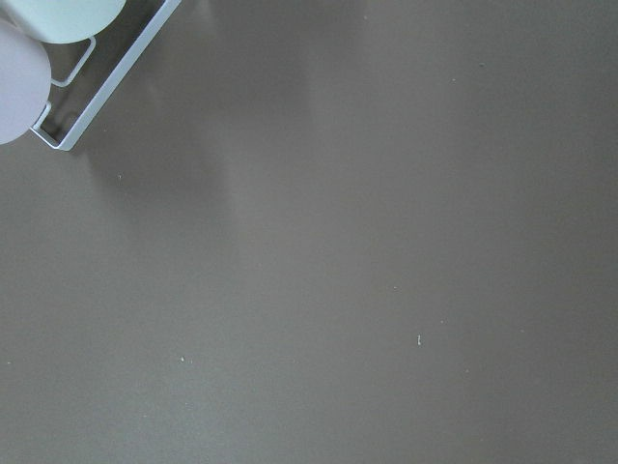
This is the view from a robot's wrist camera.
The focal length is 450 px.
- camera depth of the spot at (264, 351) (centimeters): 35.1
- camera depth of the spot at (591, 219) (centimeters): 32.2
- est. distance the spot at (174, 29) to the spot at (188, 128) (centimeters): 7.4
